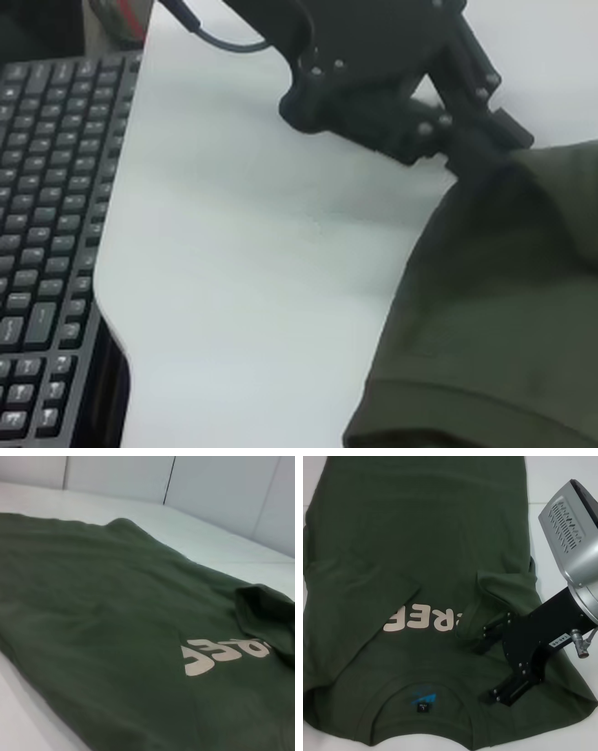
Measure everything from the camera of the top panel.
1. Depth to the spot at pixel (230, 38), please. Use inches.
Close to 20.7 in.
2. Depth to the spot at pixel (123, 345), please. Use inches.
Close to 16.2 in.
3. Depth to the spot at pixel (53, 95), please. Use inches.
Close to 32.1 in.
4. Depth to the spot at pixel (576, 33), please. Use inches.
Close to 19.1 in.
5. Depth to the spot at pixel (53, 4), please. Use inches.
Close to 43.3 in.
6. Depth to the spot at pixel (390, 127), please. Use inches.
Close to 16.1 in.
